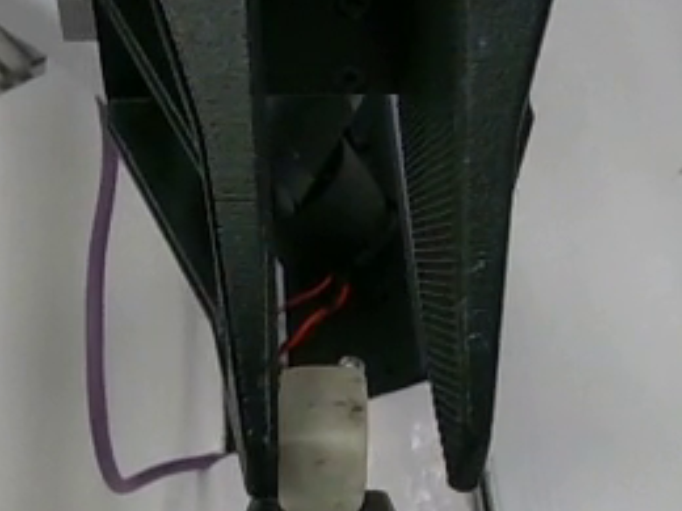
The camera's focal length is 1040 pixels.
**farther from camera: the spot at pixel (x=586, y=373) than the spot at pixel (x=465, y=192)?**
yes

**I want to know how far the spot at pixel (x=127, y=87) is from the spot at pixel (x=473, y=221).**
roughly 7 cm

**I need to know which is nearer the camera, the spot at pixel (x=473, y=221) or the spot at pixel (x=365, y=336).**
the spot at pixel (x=473, y=221)

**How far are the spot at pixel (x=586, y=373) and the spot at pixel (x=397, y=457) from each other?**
roughly 9 cm

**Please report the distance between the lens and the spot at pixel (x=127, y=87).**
roughly 17 cm

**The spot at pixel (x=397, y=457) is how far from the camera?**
roughly 46 cm

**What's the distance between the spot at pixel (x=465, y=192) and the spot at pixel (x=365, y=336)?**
roughly 38 cm

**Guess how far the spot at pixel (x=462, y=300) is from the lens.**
roughly 13 cm

